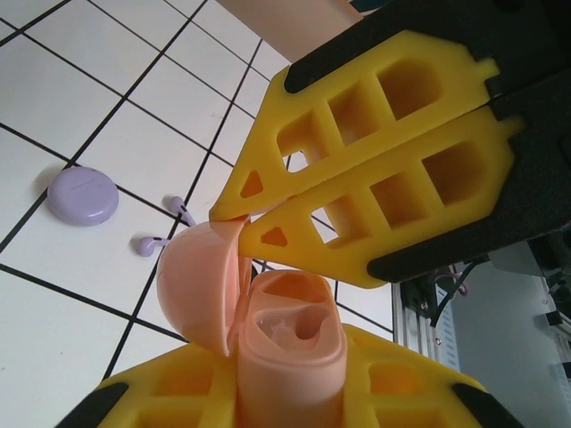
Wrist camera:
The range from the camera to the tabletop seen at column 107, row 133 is 0.327 meters.
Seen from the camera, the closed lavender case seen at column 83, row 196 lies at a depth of 0.267 meters.
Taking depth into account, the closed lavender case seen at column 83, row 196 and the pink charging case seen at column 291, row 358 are 0.261 meters apart.
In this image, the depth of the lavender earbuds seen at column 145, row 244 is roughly 0.291 meters.
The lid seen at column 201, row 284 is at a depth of 0.062 meters.
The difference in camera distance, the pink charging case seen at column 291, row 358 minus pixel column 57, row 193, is -0.200 meters.
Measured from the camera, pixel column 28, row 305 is 0.234 meters away.
